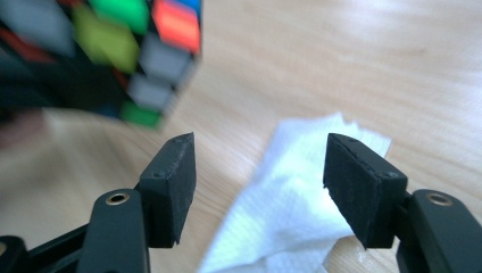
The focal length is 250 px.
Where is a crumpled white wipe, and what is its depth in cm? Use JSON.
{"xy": [290, 199], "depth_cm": 15.4}
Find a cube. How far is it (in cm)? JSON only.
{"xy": [113, 51], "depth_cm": 8.0}
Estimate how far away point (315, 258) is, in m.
0.131
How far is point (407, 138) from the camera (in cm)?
16.3
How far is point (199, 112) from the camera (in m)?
0.218
